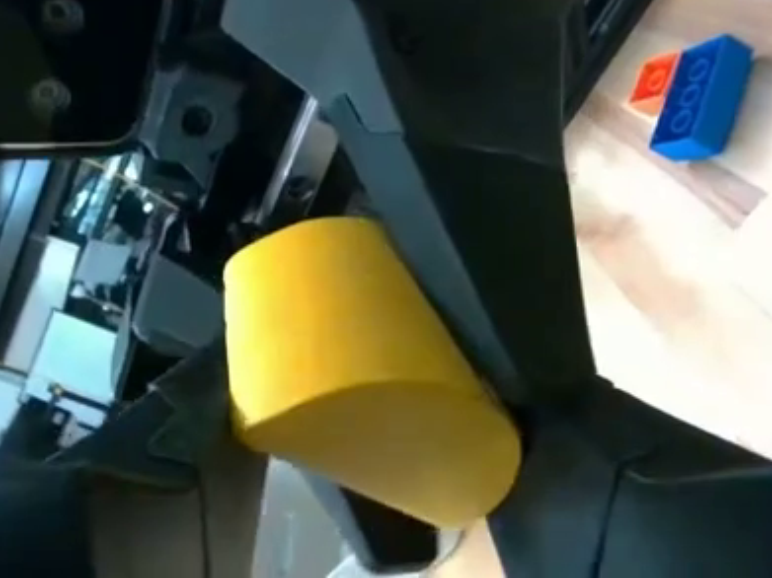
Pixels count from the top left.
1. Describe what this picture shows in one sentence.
Black gripper fingers surround a smooth yellow object with rounded sides, with two small toy bricks on a light wood-look surface at the upper right and a cluttered room at the left.
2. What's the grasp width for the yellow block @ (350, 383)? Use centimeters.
2.6
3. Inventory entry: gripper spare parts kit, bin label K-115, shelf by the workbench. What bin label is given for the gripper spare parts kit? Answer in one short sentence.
The bin label is K-115.
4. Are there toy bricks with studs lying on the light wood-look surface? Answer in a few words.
Yes, there are.
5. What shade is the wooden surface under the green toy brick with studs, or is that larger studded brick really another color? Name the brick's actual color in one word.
Blue
